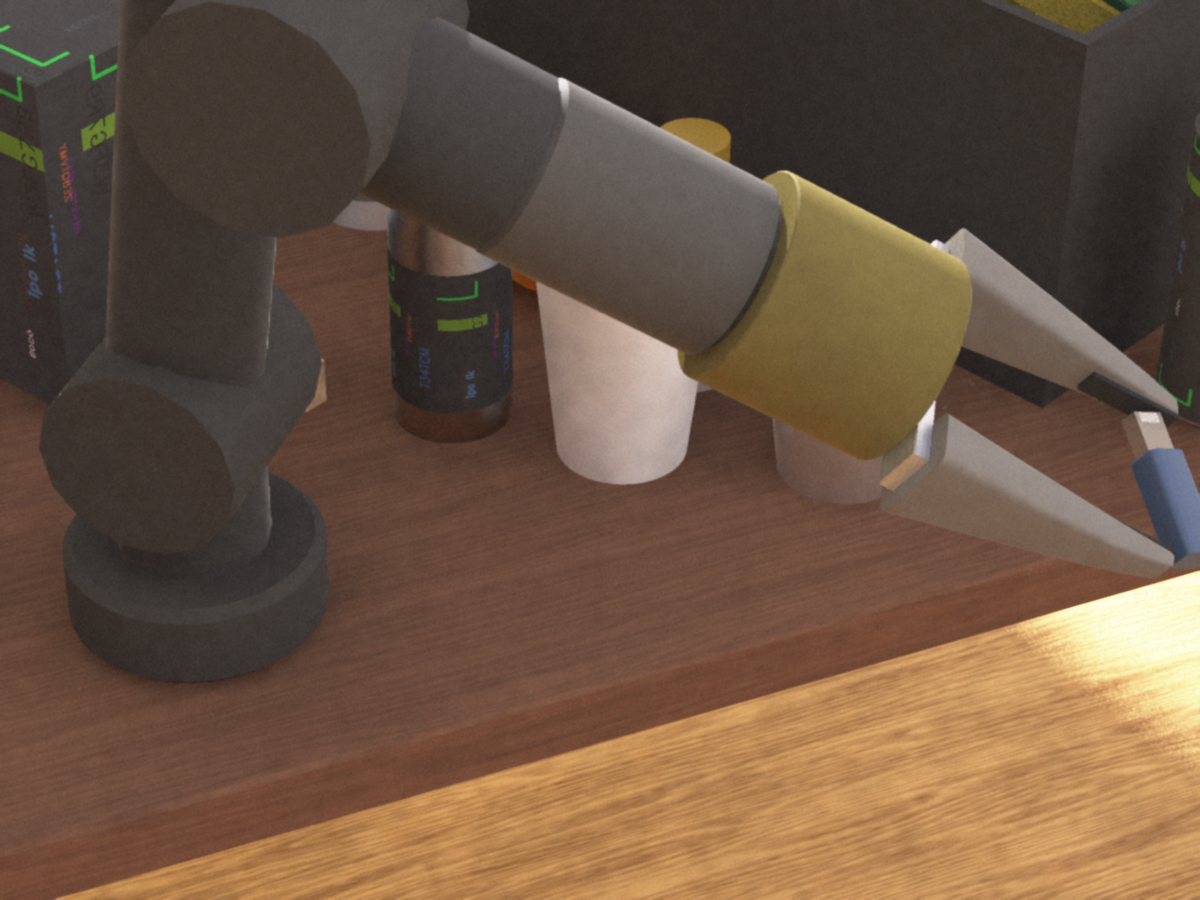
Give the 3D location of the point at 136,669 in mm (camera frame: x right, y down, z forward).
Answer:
(-169, 80, 1089)

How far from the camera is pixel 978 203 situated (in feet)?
3.985

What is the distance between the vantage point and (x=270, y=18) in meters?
0.811

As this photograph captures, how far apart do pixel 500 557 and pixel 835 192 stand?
0.235 metres

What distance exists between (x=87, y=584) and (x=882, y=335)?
1.126ft

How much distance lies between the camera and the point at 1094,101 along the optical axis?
1162 mm

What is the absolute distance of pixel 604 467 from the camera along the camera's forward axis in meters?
1.189

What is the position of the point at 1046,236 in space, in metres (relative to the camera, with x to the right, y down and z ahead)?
(0.178, -0.085, 1.196)

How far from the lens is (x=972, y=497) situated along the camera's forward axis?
0.907m

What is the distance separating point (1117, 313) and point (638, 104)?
0.236 m

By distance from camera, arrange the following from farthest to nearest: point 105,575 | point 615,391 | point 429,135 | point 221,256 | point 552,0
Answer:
point 552,0
point 615,391
point 105,575
point 221,256
point 429,135

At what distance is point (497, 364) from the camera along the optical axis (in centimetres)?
120.2

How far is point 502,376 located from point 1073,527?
34.8 centimetres

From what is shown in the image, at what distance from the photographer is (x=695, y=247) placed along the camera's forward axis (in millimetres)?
876

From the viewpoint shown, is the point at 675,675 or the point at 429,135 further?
the point at 675,675

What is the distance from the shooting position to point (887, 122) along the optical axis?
1.231 m

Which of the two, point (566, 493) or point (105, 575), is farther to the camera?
point (566, 493)
